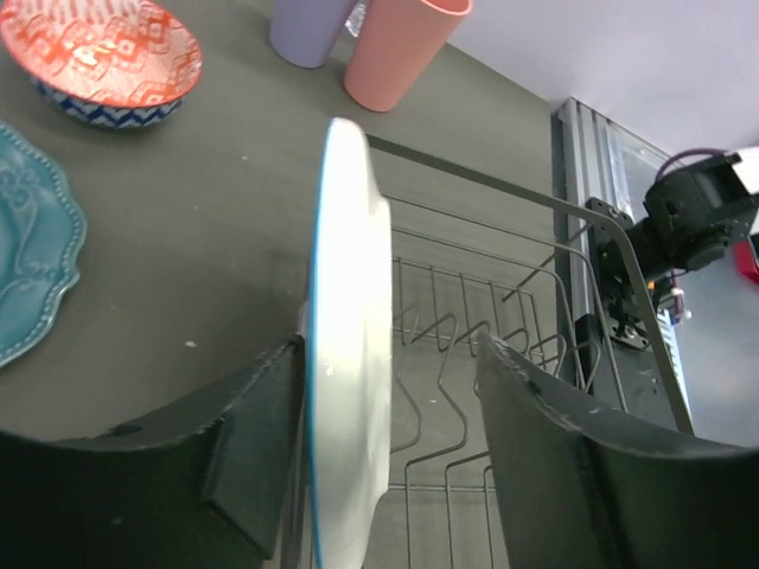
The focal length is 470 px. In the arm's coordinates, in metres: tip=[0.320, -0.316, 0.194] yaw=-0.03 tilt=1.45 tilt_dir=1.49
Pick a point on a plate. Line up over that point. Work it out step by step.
Plate: at (349, 340)
Spot straight below the gripper: (381, 352)
Offset right in the image ≈ -0.017 m
Offset up in the image ≈ -0.007 m, after correcting for the viewing angle (in raw pixels, the point is above the landing spot)
Image right, in the arm's axes = (cos(yaw), sin(yaw)) = (cos(-0.03), sin(-0.03)) = (1.000, -0.030)
Image up, in the arm's axes = (-sin(yaw), cos(yaw)) = (0.030, 1.000)
Move = offset right · image right + offset up · image up = -0.017 · (1.000, -0.030) + (-0.007) · (0.030, 1.000) = (-0.017, -0.006) m
Target = tip + move = (0.320, -0.316) + (-0.017, -0.006) = (0.303, -0.322) m
Length of the move = √((-0.017)² + (-0.006)²) = 0.018 m
Lined up already (within 0.02 m)? 0.018 < 0.02, so yes
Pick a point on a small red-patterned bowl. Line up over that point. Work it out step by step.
Small red-patterned bowl: at (116, 62)
Spot straight below the gripper: (381, 352)
Offset right in the image ≈ -0.170 m
Offset up in the image ≈ 0.272 m
Image right, in the arm's axes = (cos(yaw), sin(yaw)) = (cos(-0.03), sin(-0.03)) = (1.000, -0.030)
Image up, in the arm's axes = (-sin(yaw), cos(yaw)) = (0.030, 1.000)
Move = offset right · image right + offset up · image up = -0.170 · (1.000, -0.030) + 0.272 · (0.030, 1.000) = (-0.162, 0.277) m
Target = tip + move = (0.320, -0.316) + (-0.162, 0.277) = (0.158, -0.039) m
Length of the move = √((-0.162)² + 0.277²) = 0.321 m
Lined up already (within 0.02 m)? 0.321 ≥ 0.02, so no
